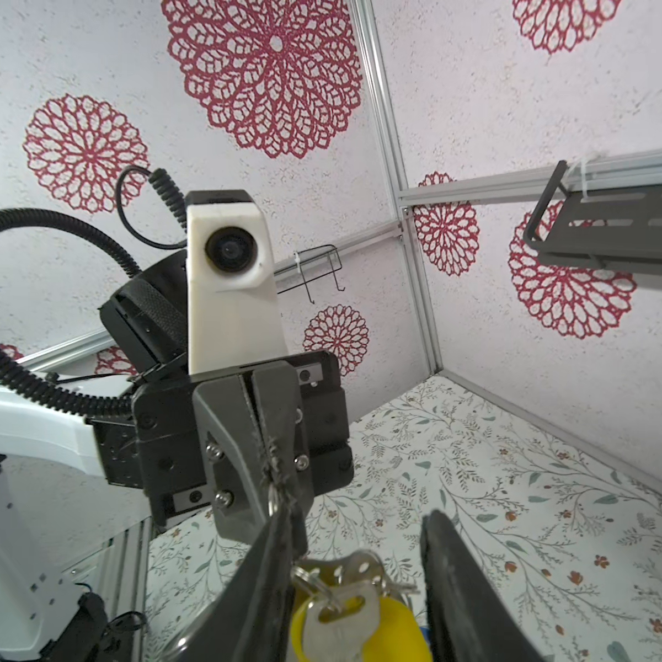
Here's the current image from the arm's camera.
Question: What is the yellow tag @ 398,617's position relative to the fingertips, in the tool frame?
1) right 1.3 centimetres, up 3.8 centimetres and forward 0.1 centimetres
2) right 1.3 centimetres, down 3.8 centimetres and forward 0.1 centimetres
Answer: 2

